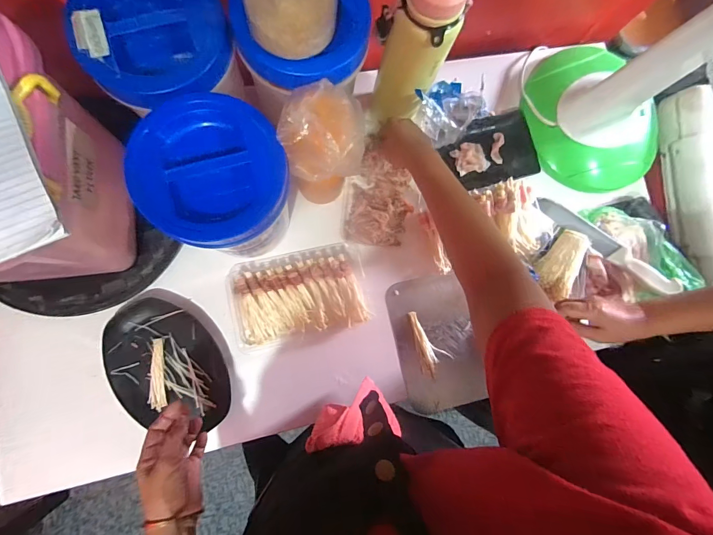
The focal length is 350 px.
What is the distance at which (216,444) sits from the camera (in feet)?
1.795

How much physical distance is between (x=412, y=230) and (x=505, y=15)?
53.8cm

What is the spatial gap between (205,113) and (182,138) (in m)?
0.040

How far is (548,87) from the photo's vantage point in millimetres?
699

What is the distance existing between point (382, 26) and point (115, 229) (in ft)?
1.510

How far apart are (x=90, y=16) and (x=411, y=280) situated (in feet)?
1.757

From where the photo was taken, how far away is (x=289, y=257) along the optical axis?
1.982 ft

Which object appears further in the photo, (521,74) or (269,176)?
(521,74)

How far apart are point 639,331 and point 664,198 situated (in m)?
0.349

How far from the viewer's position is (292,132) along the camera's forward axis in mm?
375

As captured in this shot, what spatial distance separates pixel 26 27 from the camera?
42.3 centimetres

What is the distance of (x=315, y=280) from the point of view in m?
0.576

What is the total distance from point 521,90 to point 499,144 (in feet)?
0.427

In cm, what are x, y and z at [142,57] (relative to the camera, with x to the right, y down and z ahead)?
(-23.8, -23.3, 38.6)

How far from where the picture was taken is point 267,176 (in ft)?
1.283

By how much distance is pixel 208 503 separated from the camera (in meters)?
1.227

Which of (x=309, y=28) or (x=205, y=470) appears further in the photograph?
(x=205, y=470)

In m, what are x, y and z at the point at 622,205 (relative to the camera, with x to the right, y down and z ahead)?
(0.515, -0.120, 0.671)

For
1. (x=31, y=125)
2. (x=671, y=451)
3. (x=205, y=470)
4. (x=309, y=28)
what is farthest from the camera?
(x=205, y=470)

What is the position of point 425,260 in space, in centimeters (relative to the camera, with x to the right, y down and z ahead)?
(12.4, -1.2, 61.9)

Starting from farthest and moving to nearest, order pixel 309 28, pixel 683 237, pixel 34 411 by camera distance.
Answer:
pixel 683 237 → pixel 34 411 → pixel 309 28

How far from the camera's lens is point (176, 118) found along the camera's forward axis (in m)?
0.383

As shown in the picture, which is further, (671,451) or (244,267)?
(244,267)
